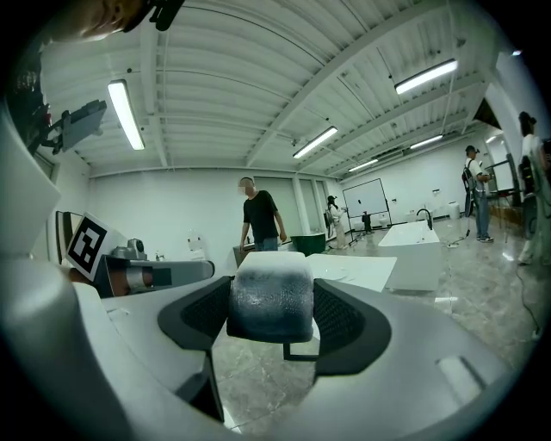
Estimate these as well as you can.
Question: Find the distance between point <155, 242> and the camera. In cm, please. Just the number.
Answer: 205.7

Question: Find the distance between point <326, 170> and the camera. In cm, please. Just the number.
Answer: 498.4

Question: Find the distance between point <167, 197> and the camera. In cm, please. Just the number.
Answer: 230.7

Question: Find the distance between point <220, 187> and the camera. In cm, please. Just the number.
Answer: 299.3

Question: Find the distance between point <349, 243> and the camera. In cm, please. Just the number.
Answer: 361.9

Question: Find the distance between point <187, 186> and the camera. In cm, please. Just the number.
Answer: 257.3

